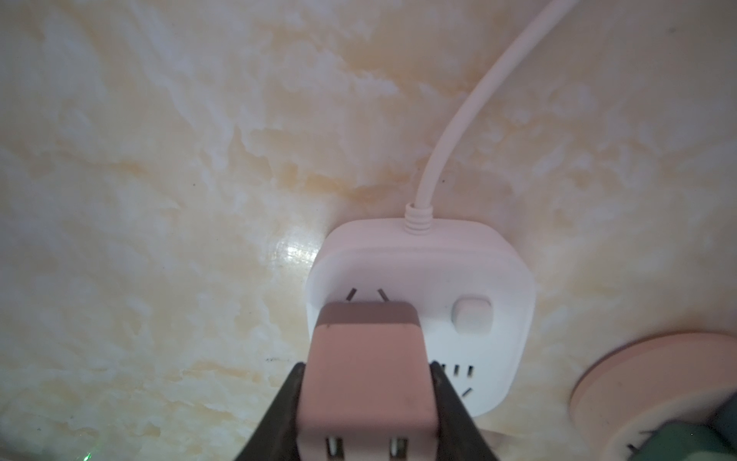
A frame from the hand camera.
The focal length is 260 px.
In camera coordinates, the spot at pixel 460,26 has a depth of 93 mm.
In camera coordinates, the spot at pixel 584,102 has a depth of 100 mm.
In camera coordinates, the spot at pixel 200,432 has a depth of 215 mm.
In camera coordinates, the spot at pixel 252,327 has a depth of 161 mm.
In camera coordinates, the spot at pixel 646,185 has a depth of 111 mm.
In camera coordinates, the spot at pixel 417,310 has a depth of 107 mm.
